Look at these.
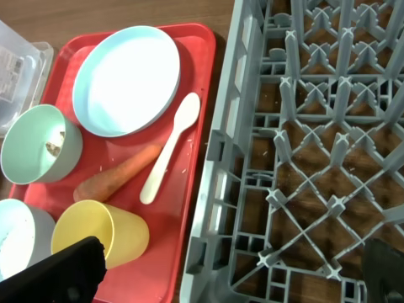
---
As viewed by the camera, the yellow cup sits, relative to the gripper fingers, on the left.
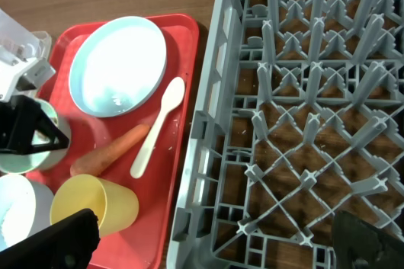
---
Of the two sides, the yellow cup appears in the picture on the left.
